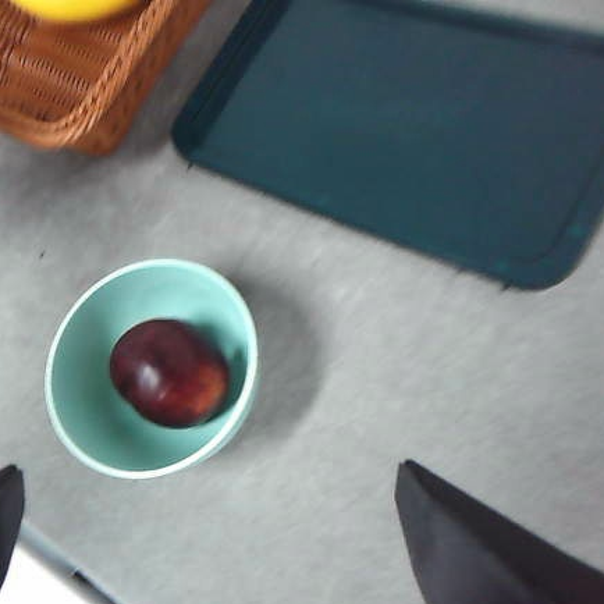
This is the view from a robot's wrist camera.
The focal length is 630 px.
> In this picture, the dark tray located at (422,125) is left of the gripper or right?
right
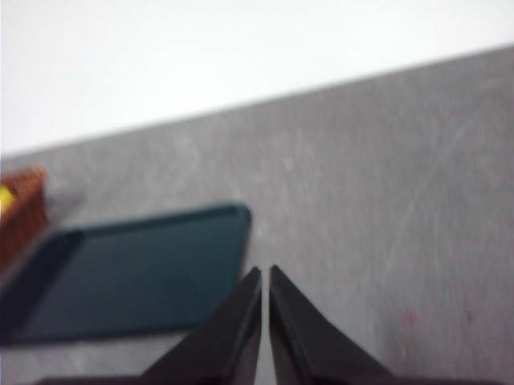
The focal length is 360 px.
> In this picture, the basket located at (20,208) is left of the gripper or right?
left
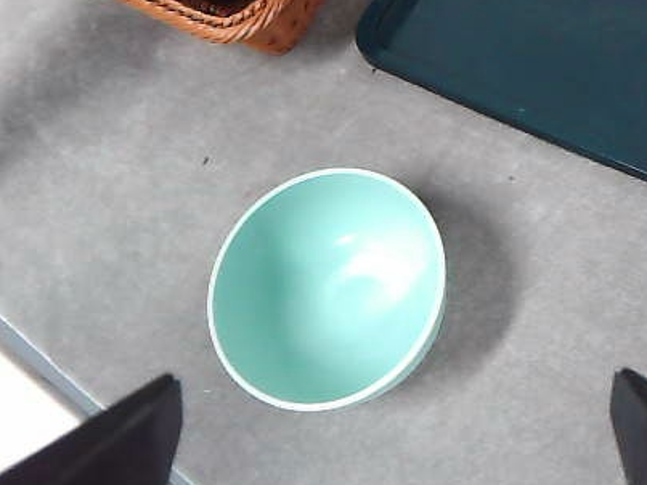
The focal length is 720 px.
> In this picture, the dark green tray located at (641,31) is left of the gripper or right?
right
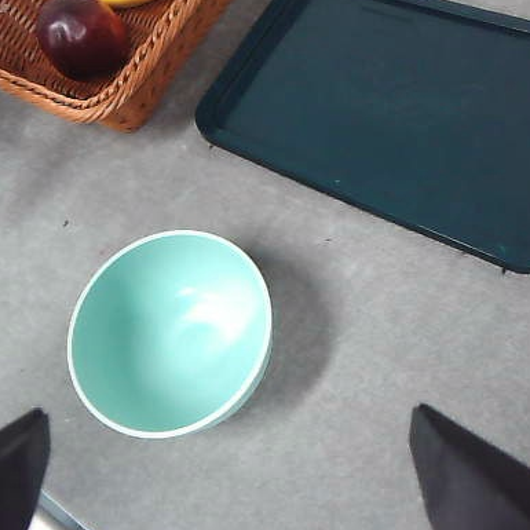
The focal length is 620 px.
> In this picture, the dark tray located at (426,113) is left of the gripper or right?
right
